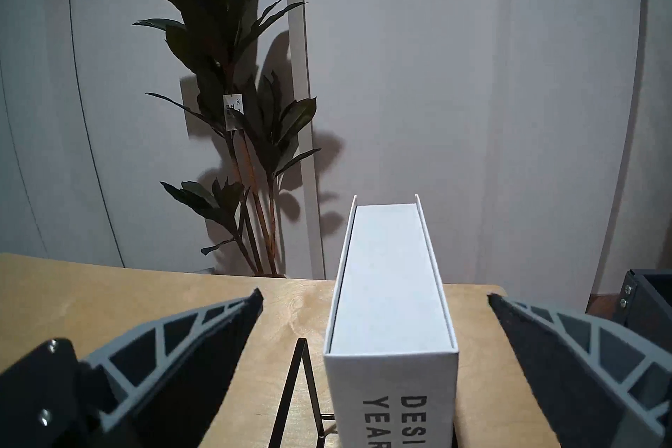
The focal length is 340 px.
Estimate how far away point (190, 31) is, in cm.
95.6
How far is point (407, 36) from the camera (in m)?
1.361
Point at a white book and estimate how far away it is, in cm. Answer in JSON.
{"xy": [390, 346], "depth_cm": 11.5}
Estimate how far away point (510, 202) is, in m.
1.368
